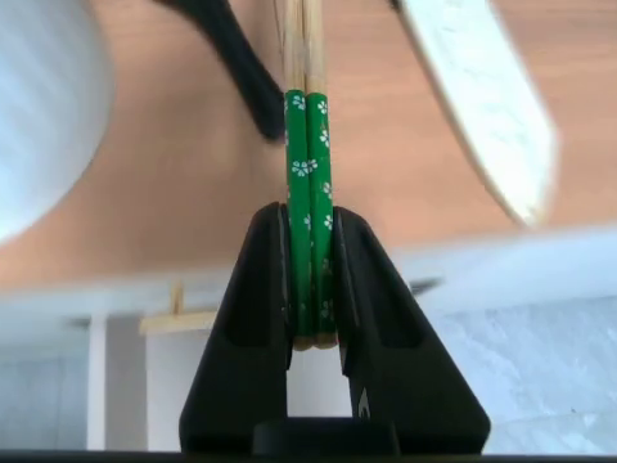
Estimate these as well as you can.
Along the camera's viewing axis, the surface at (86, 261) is 19.2 centimeters out.
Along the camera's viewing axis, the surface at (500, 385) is 85.0 centimeters out.
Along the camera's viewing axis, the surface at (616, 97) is 22.7 centimeters out.
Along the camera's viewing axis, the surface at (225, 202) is 19.5 centimeters out.
